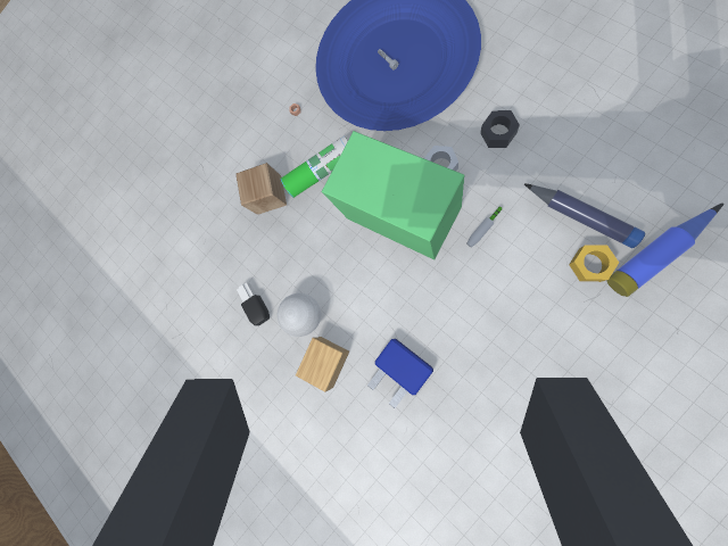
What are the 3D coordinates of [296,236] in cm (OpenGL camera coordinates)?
(-6.3, 3.4, -34.4)

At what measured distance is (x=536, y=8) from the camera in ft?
1.060

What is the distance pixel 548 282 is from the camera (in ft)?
0.949

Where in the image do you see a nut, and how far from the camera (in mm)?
(605,261), 275 mm

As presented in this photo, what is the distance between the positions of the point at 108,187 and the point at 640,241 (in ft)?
1.653

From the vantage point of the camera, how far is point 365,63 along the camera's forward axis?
34.9 cm

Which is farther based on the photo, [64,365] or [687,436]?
[64,365]

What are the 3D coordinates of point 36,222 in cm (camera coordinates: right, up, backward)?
(-37.2, 5.8, -42.0)

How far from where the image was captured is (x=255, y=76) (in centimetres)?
38.0

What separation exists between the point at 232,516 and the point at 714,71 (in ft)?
1.747

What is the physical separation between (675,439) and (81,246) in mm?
562

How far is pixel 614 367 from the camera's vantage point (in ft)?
0.889

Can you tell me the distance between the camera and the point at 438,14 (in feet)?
1.091

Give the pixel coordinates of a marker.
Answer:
(589,216)

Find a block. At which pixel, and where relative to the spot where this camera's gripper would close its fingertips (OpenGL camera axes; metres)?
(396,193), offset (0.017, 0.092, -0.144)

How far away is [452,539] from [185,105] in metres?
0.475

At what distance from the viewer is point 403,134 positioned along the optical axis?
1.097 ft

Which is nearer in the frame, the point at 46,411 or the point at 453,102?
the point at 453,102

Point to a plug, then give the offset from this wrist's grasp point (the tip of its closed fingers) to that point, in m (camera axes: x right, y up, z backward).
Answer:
(482, 229), offset (0.091, 0.074, -0.190)

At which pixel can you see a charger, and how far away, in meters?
[400,370], 0.291 meters

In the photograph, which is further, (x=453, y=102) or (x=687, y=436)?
(x=453, y=102)

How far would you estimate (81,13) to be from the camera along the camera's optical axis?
1.484 ft
